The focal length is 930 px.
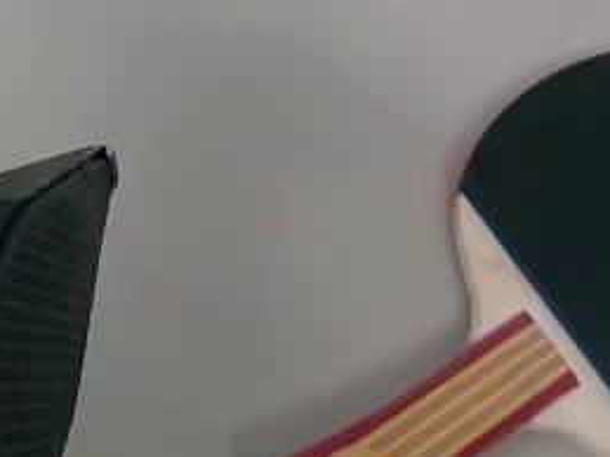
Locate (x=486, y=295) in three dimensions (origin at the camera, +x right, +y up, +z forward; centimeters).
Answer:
(5.1, -1.8, 27.1)

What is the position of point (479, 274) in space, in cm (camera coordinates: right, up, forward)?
(5.0, -1.3, 27.4)

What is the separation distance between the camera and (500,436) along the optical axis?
25.1cm

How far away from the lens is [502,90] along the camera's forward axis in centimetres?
32.9

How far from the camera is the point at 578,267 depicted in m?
0.277

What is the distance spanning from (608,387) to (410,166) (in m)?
0.093

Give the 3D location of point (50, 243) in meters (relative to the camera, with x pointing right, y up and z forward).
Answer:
(-0.023, -0.001, 0.086)

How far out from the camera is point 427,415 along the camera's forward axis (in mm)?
246

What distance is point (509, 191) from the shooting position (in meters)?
0.284

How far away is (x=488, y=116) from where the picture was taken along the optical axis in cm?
32.4

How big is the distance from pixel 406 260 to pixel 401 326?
0.84 inches

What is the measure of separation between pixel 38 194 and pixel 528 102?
0.787 feet

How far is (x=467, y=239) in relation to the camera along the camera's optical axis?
279 millimetres

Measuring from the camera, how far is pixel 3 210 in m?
0.080

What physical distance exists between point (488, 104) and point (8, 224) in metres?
0.267

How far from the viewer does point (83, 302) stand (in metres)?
0.099
